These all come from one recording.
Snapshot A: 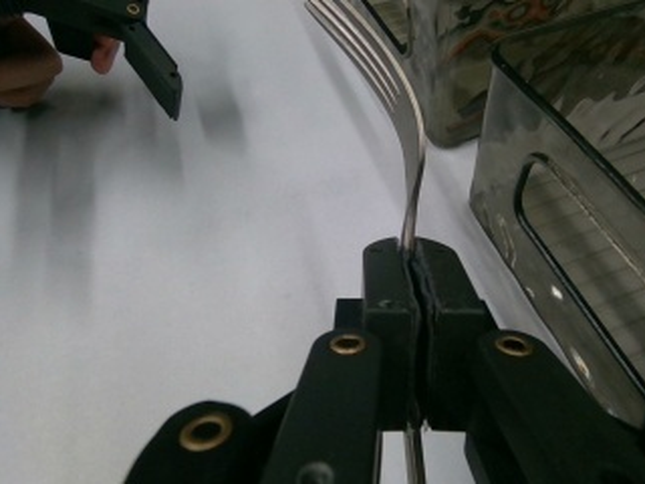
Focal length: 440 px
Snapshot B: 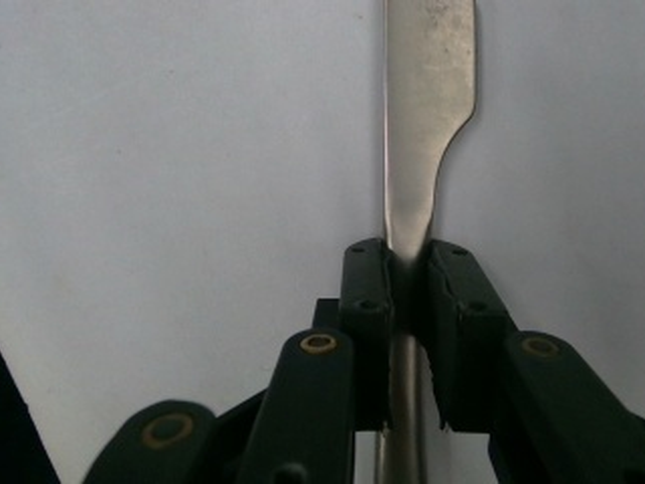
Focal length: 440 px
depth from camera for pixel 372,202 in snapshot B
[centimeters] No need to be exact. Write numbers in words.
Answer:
Ten centimetres.
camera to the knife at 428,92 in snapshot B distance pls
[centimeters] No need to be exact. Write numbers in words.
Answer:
Eight centimetres.
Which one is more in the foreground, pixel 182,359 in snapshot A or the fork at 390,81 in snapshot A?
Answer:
The fork at 390,81 in snapshot A.
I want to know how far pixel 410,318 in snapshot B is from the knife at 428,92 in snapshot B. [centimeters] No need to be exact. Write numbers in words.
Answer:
Five centimetres.
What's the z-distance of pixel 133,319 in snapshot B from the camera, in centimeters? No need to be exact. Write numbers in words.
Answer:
Twelve centimetres.
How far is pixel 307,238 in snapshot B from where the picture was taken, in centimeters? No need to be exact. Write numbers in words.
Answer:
Eleven centimetres.
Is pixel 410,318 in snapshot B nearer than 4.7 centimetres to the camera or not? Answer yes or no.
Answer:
No.
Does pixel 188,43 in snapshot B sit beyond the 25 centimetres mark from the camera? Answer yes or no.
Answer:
No.
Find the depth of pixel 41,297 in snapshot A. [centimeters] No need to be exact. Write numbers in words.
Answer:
Twenty-one centimetres.
